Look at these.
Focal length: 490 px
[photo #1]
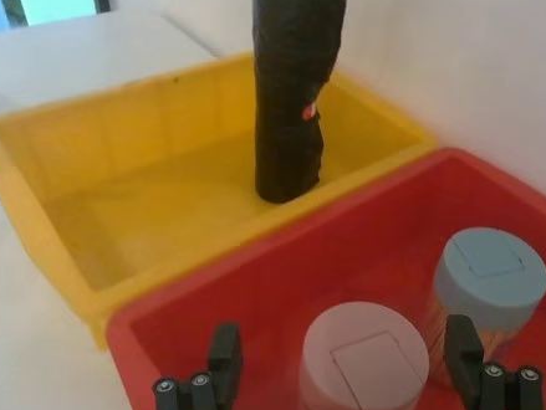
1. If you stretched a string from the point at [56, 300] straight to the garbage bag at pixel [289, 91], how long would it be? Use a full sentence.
The vector from the point at [56, 300] to the garbage bag at pixel [289, 91] has a length of 19.0 centimeters.
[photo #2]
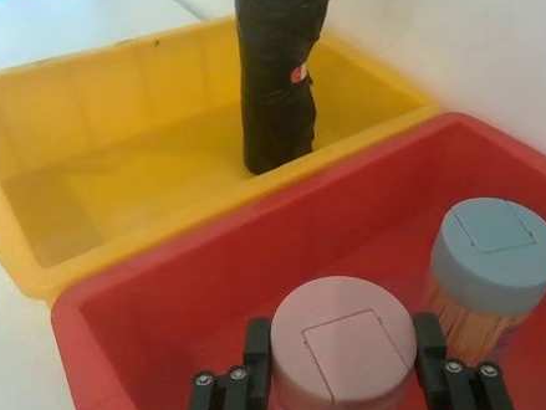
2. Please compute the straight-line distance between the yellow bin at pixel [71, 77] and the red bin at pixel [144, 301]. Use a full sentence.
The segment joining the yellow bin at pixel [71, 77] and the red bin at pixel [144, 301] has a length of 19.8 centimeters.
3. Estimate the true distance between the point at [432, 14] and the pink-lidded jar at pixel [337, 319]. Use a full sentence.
Between the point at [432, 14] and the pink-lidded jar at pixel [337, 319], the distance is 21.5 centimeters.
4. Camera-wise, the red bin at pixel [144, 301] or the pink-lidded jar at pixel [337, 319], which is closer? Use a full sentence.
Between the red bin at pixel [144, 301] and the pink-lidded jar at pixel [337, 319], the one that comes first in depth is the pink-lidded jar.
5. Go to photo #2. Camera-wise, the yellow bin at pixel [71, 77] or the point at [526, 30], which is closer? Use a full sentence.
Comparing how far the yellow bin at pixel [71, 77] and the point at [526, 30] are from the camera, the nearer is the point at [526, 30].
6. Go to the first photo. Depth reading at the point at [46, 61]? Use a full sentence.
From the lens, the point at [46, 61] is about 56.7 centimeters away.
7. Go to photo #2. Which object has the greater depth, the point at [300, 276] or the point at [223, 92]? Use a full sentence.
Comparing the point at [223, 92] and the point at [300, 276], the more distant object is the point at [223, 92].
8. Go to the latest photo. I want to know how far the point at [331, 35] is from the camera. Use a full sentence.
Looking through the camera, the point at [331, 35] is about 37.3 centimeters away.
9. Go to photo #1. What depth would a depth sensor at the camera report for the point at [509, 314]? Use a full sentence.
From the lens, the point at [509, 314] is about 19.2 centimeters away.
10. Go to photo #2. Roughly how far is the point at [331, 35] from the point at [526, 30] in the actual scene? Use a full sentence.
The point at [526, 30] lies at a distance from the point at [331, 35] of about 16.0 centimeters.
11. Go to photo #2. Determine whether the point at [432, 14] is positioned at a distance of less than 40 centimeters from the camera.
Yes
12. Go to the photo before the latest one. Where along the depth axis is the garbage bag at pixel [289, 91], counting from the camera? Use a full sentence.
The distance from the camera to the garbage bag at pixel [289, 91] comes out to 29.3 centimeters.
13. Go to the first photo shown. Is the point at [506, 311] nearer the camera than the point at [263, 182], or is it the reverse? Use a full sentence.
From the camera's viewpoint, the closer of the point at [506, 311] and the point at [263, 182] is the point at [506, 311].
